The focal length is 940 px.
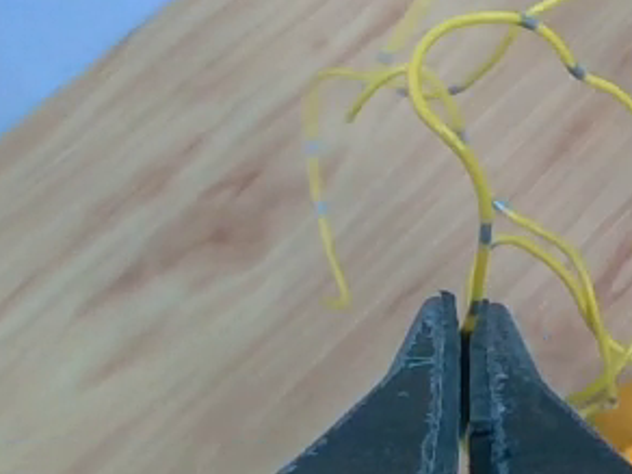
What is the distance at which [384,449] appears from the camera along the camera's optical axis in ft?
0.29

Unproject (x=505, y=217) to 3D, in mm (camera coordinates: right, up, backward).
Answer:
(115, 12, -554)

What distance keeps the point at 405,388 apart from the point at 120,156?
52.5cm

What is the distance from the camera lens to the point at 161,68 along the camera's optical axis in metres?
0.63

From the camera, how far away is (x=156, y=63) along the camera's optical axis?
631 mm

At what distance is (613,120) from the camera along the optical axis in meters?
0.57

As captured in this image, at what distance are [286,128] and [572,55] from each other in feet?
0.62

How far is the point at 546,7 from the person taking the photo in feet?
1.98

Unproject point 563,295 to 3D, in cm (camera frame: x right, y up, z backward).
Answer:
(14.5, -3.4, -53.1)

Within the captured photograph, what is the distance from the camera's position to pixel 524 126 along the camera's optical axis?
0.57 m

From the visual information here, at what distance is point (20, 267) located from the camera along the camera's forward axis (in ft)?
1.94

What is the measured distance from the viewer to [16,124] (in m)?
0.63

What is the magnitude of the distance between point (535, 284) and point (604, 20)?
0.19 metres

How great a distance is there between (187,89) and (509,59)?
0.21m

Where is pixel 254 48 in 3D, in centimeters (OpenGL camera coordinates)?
(-3.8, 12.3, -62.4)

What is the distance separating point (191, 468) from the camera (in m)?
0.53

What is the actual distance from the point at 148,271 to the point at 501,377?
1.591 ft

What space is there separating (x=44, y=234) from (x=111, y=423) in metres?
0.13
